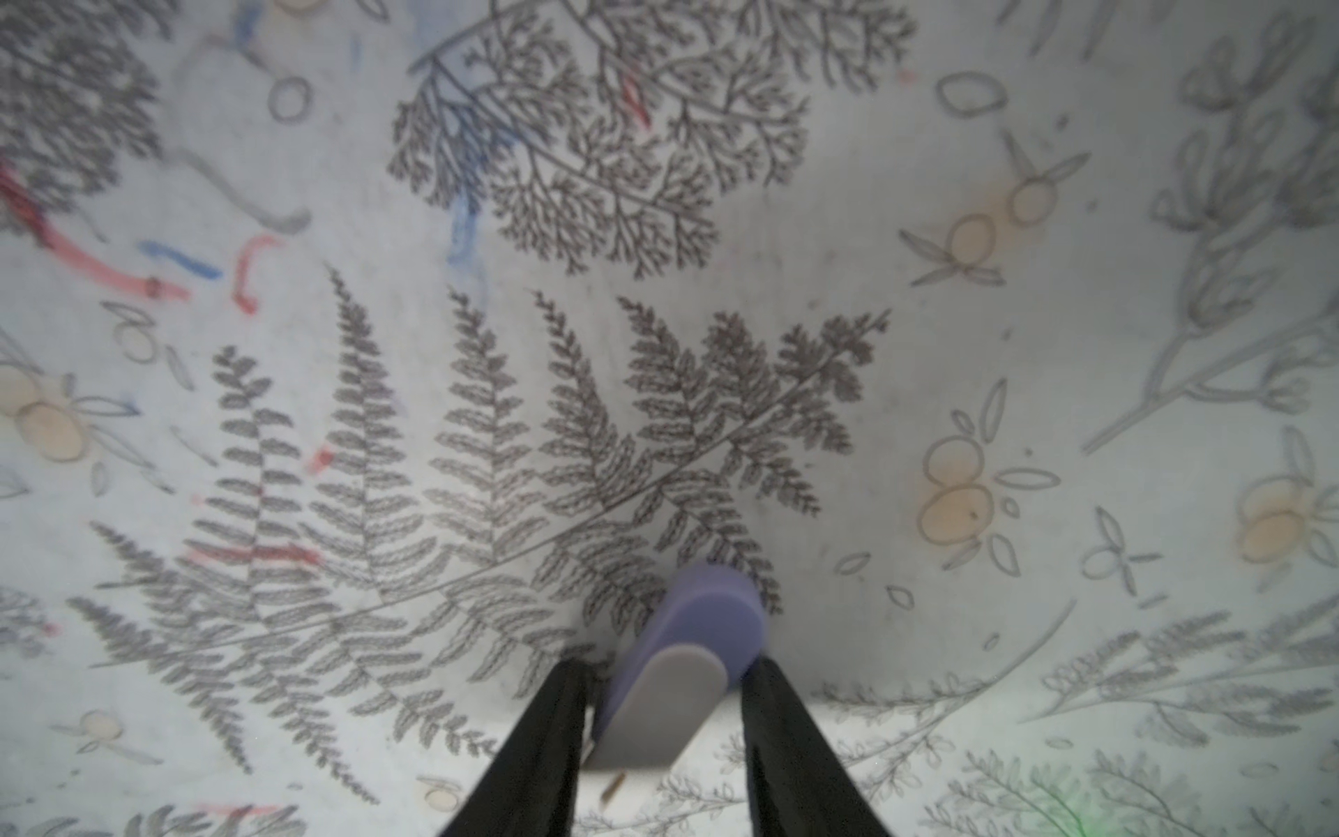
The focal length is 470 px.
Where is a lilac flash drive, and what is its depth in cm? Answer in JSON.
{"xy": [699, 643], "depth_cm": 8.6}
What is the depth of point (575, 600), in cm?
9.0
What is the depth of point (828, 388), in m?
0.076
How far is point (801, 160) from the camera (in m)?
0.065
